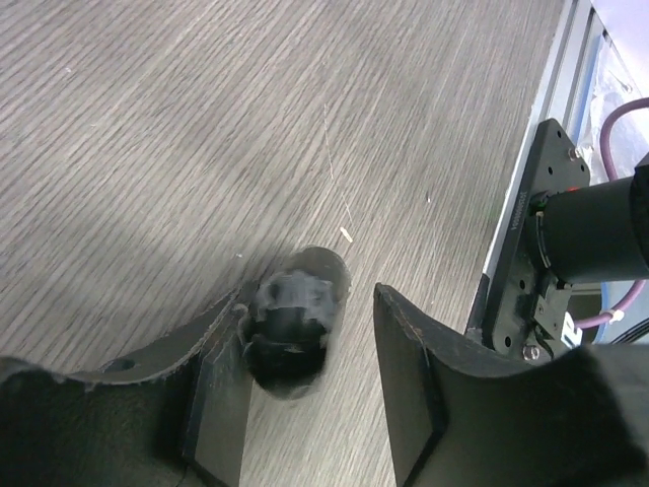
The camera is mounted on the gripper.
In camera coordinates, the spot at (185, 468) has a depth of 75 mm.
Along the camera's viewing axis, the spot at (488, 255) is 247 mm out.
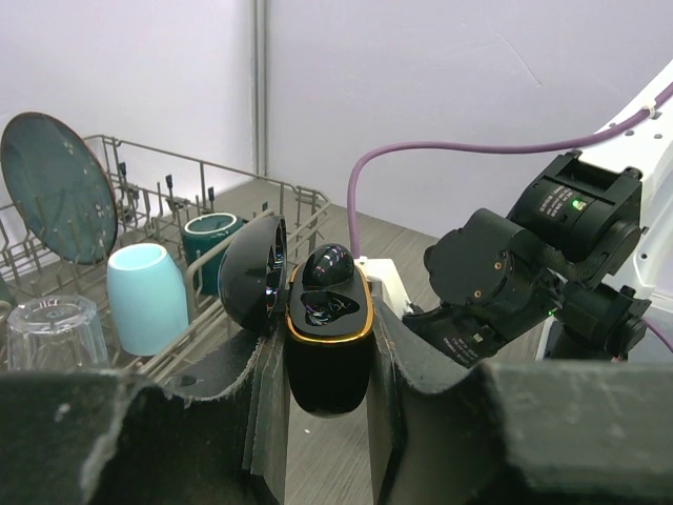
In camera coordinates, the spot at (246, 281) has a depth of 95 mm.
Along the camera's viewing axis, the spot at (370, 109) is 846 mm out.
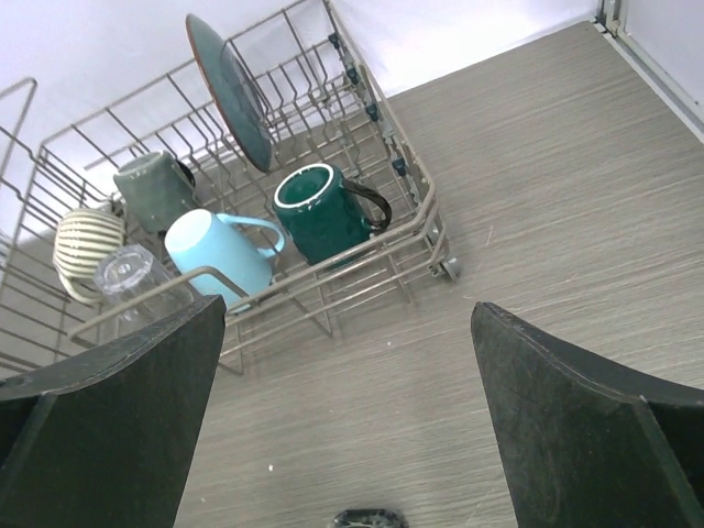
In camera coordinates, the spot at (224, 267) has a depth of 448 mm.
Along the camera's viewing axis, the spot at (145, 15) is 586 mm out.
